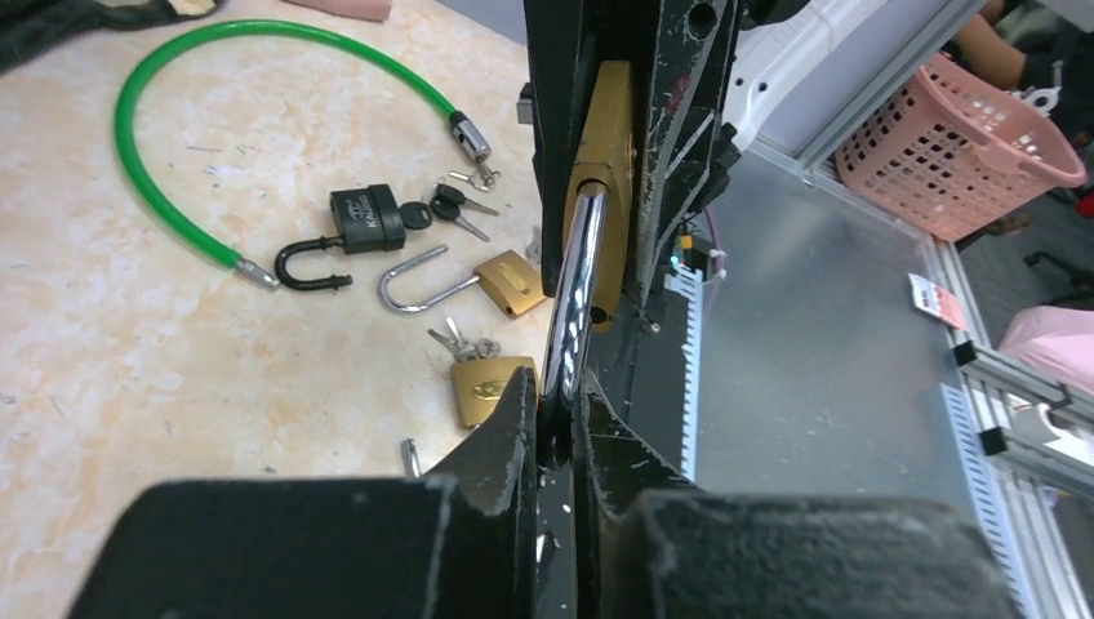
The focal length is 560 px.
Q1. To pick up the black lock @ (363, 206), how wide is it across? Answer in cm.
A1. Looks like 4.8 centimeters.

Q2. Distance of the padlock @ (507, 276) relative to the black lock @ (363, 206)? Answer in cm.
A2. Close to 13.0 centimeters.

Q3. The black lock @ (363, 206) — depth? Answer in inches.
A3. About 17.6 inches.

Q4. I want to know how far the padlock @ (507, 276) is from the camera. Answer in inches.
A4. 18.9 inches, roughly.

